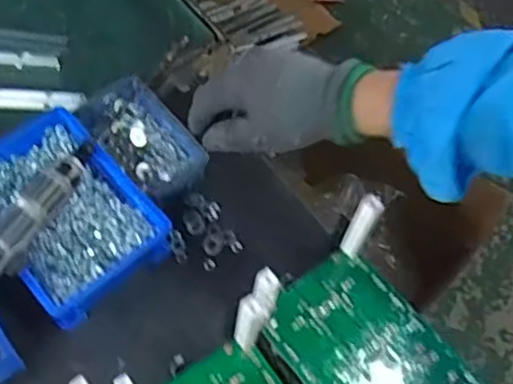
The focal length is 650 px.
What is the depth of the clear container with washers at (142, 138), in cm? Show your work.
Opposite edges: (103, 89), (189, 188)
True span ≈ 14.5 cm
Apparent span = √((189 − 103)² + (188 − 89)²) = 131 px
Distance = focal length × true span ÷ apparent span = 650 × 14.5 ÷ 131 = 71.9 cm
